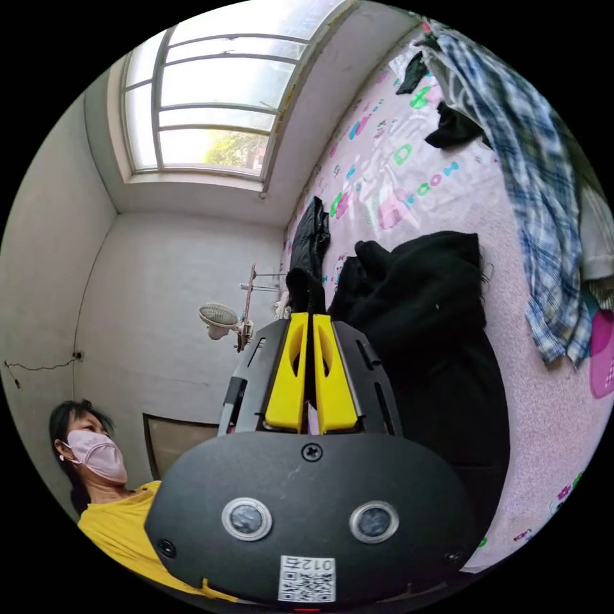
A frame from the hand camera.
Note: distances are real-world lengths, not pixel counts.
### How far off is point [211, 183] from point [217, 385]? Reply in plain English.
Somewhere around 225 cm.

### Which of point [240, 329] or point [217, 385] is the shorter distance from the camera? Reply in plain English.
Point [240, 329] is nearer.

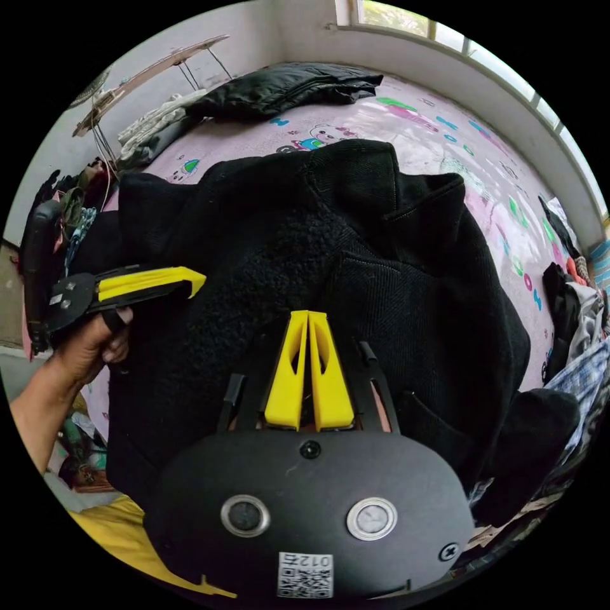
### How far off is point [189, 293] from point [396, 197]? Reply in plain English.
Somewhere around 26 cm.

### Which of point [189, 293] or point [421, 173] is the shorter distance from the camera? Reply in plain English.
Point [189, 293] is nearer.

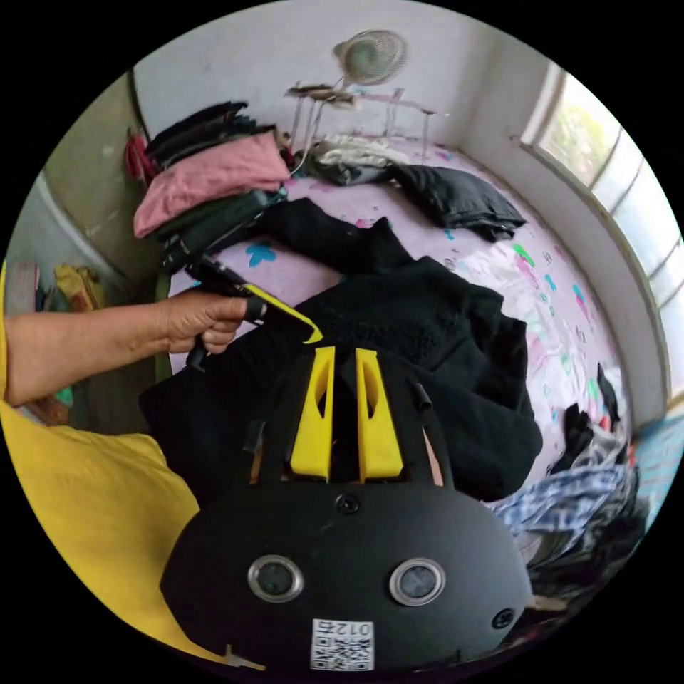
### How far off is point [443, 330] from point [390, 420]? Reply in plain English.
Somewhere around 38 cm.

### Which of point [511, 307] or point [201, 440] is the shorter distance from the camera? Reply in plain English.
Point [201, 440] is nearer.

